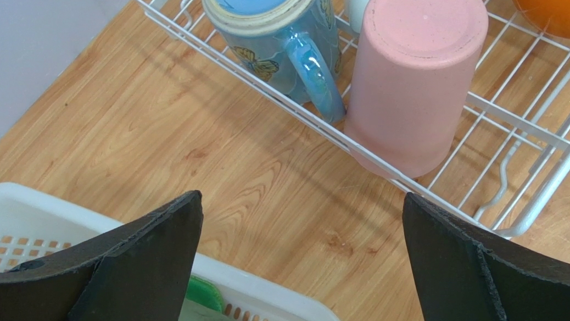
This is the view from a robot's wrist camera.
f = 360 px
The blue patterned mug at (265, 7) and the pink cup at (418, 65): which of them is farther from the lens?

The blue patterned mug

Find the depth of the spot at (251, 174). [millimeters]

374 millimeters

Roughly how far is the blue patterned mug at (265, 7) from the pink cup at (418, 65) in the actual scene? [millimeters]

106 millimeters

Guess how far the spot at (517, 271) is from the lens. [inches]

2.8 inches

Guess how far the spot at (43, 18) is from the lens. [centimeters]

43.2 centimeters

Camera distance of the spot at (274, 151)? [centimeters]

37.4 centimeters

